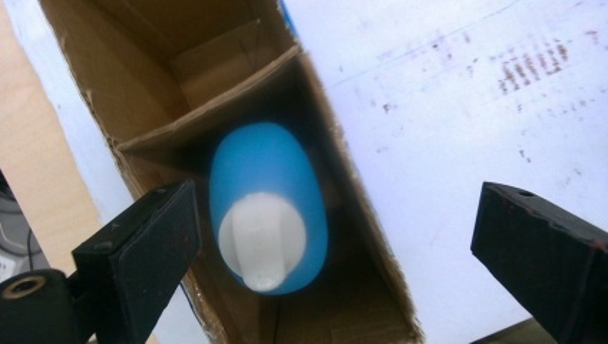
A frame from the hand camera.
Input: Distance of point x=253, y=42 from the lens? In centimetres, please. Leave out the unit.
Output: 29.3
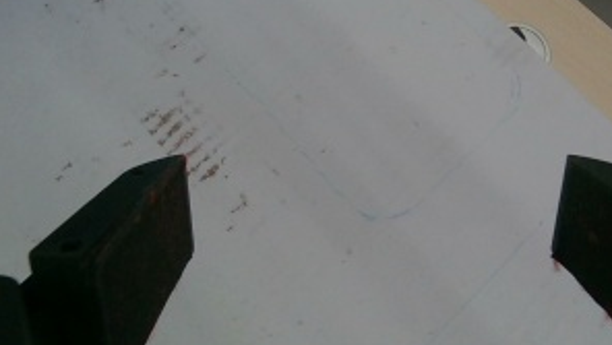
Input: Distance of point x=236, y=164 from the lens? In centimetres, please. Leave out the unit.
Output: 30.3
